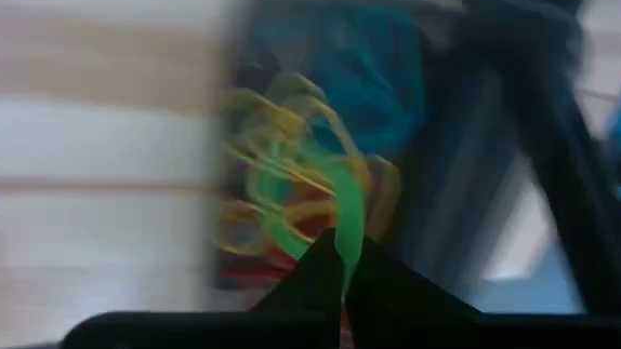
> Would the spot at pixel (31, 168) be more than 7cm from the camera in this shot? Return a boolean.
true
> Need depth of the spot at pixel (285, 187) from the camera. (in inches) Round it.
8in
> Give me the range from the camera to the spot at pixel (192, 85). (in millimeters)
169mm
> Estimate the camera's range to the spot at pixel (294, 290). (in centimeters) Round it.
7cm
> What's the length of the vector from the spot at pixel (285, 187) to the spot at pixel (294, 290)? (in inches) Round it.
5in
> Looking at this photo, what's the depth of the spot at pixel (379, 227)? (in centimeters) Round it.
25cm
